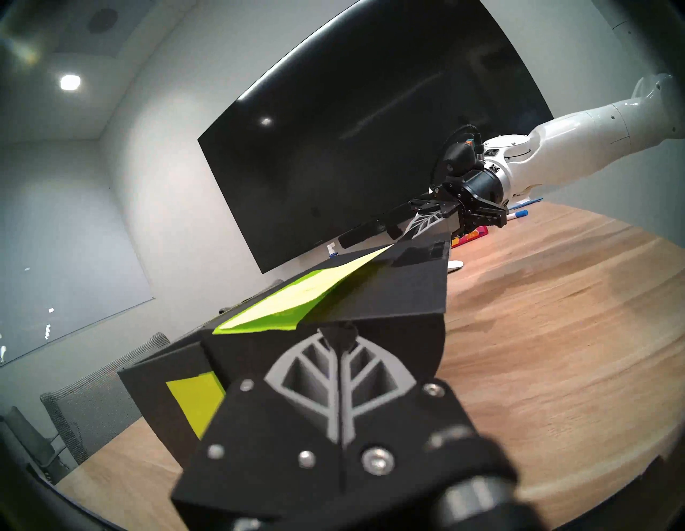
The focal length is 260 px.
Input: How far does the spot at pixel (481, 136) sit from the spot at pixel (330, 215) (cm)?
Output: They're about 76.2 centimeters apart.
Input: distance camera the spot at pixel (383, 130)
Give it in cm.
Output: It's roughly 112.7 centimeters from the lens.
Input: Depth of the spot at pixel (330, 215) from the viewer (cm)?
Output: Looks like 132.5 centimeters.
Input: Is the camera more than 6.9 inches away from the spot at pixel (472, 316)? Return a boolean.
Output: true
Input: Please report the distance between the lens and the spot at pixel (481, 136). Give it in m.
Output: Maybe 0.995 meters.
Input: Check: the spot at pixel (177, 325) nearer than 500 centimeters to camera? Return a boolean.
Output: true
